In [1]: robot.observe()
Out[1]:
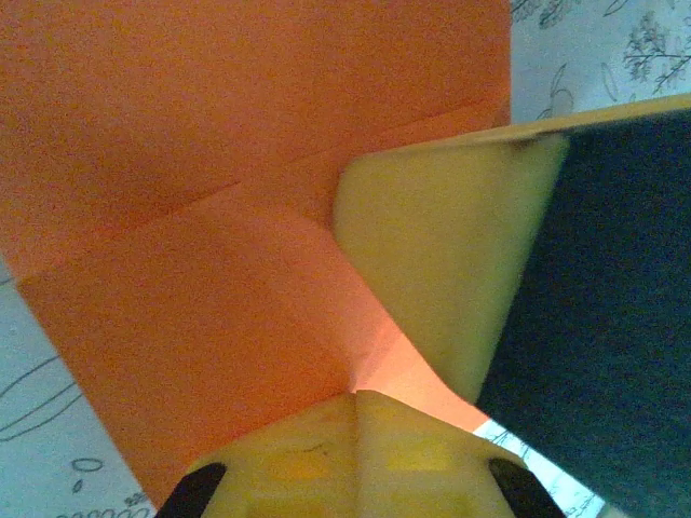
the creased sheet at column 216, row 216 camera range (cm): 7
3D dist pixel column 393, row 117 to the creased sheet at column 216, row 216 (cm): 4
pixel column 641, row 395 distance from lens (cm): 4
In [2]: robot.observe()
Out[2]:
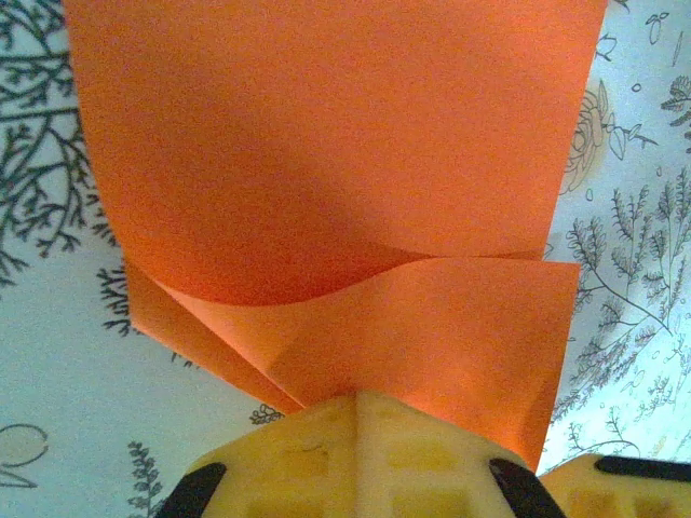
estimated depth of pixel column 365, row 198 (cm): 8
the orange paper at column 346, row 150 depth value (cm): 7
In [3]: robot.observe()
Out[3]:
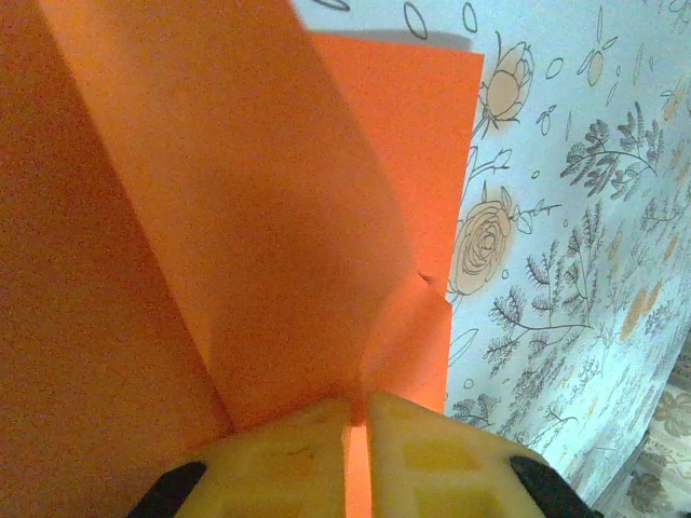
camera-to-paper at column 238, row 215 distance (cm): 6
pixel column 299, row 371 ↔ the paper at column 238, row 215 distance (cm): 3
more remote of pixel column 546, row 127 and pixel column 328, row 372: pixel column 546, row 127
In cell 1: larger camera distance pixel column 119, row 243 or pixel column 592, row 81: pixel column 592, row 81
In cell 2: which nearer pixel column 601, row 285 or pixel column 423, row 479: pixel column 423, row 479
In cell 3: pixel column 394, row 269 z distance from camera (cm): 9
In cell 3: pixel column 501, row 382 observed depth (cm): 15
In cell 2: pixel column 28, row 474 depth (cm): 6
